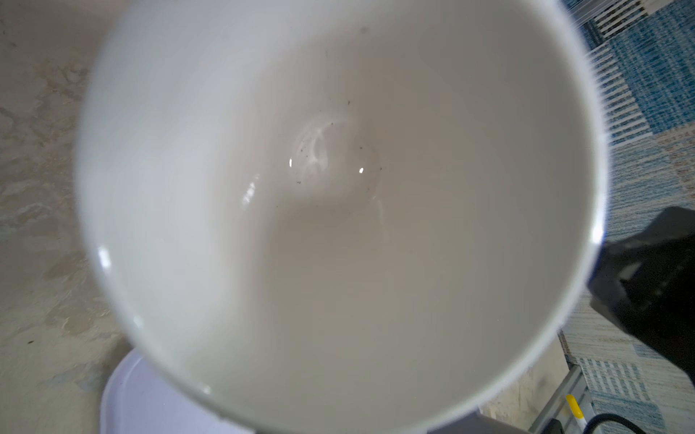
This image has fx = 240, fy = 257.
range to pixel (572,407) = 48 centimetres
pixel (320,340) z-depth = 7 centimetres
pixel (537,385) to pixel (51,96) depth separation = 26 centimetres
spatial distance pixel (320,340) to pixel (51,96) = 28 centimetres
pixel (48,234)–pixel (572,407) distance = 81 centimetres
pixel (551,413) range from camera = 45 centimetres
